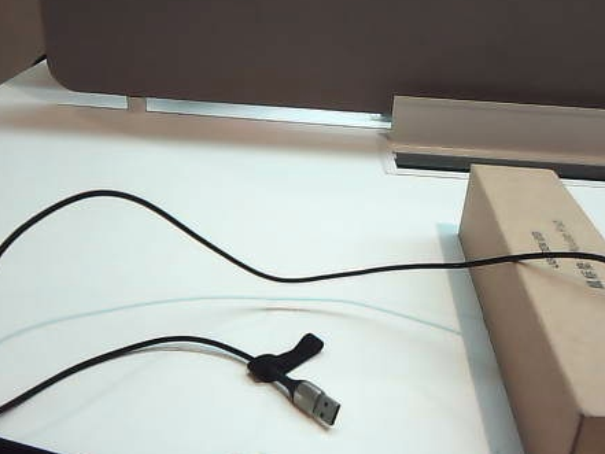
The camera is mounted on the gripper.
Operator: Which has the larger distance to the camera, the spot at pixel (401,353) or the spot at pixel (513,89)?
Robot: The spot at pixel (513,89)
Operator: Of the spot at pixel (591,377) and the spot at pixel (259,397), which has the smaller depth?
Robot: The spot at pixel (591,377)
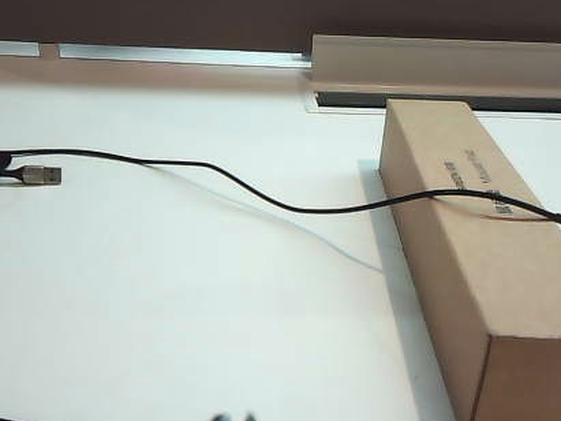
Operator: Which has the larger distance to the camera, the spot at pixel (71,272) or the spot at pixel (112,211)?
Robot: The spot at pixel (112,211)
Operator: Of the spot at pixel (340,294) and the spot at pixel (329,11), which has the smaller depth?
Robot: The spot at pixel (340,294)
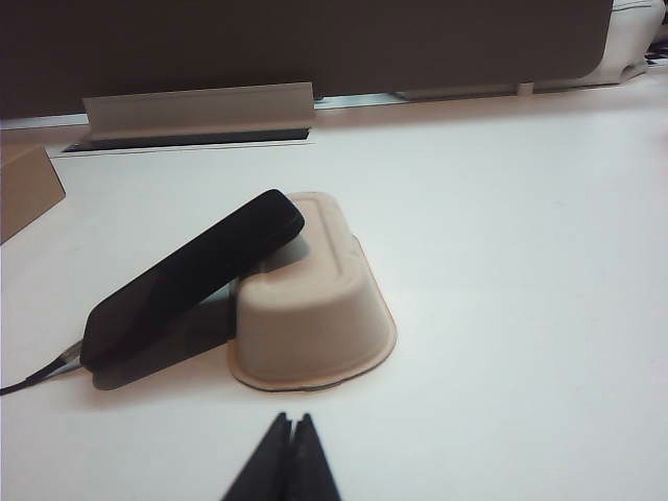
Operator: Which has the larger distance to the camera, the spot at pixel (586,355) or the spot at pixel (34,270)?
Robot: The spot at pixel (34,270)
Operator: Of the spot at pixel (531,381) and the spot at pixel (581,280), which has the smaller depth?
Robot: The spot at pixel (531,381)
